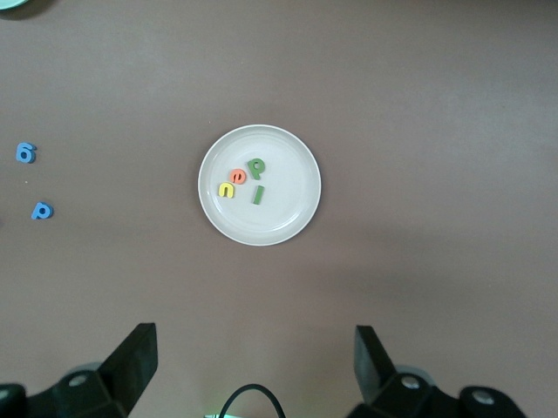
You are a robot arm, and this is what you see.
Q: Measure how far the plate at 268,204 sits above or below the gripper's centerline in the wrist view.
A: up by 0.9 inches
Q: how far forward must the claw go to be level with the plate at 268,204
A: about 16.2 inches
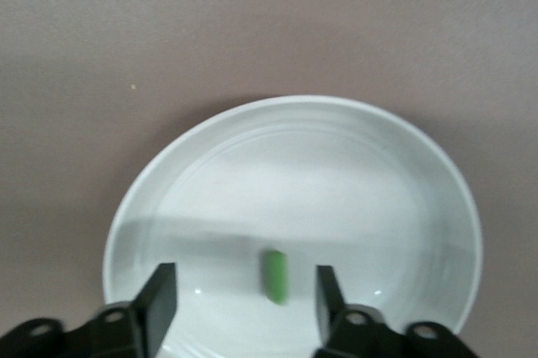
Q: Measure how far the plate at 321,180 sits above or below the gripper's centerline in the wrist view.
A: up by 1.5 inches
Q: how far forward must the claw go to be level with the plate
A: about 1.6 inches
